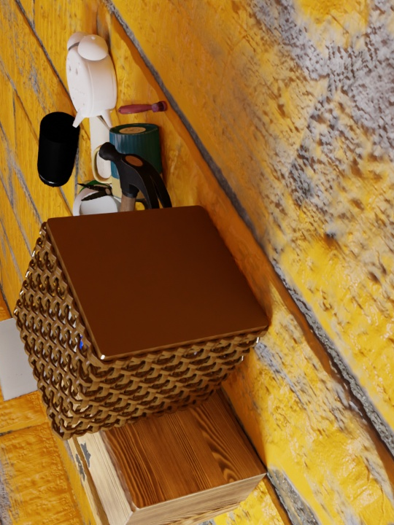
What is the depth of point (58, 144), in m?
1.492
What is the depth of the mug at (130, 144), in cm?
106.8
